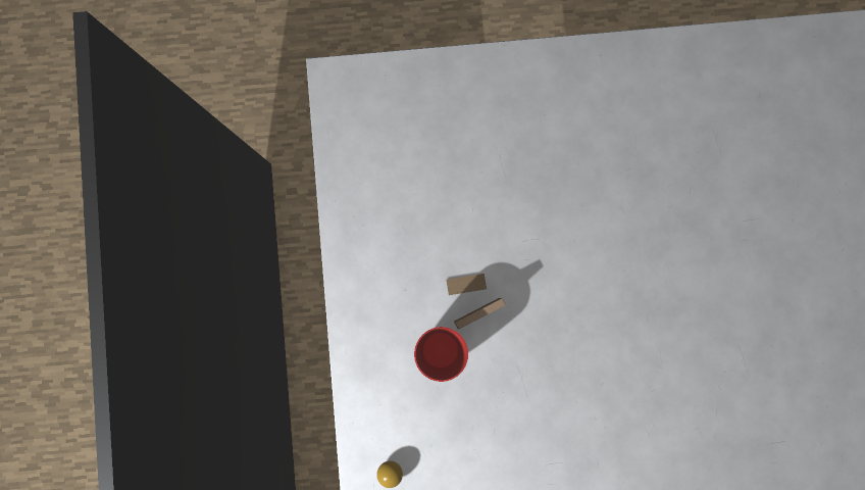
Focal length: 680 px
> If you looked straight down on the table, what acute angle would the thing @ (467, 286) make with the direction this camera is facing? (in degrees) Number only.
77
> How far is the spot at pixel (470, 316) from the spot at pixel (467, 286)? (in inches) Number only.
3
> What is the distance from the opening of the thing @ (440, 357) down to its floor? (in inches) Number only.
3
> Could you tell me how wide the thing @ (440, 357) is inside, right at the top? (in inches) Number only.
3
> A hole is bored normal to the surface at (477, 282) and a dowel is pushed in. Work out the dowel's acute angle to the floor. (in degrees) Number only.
90
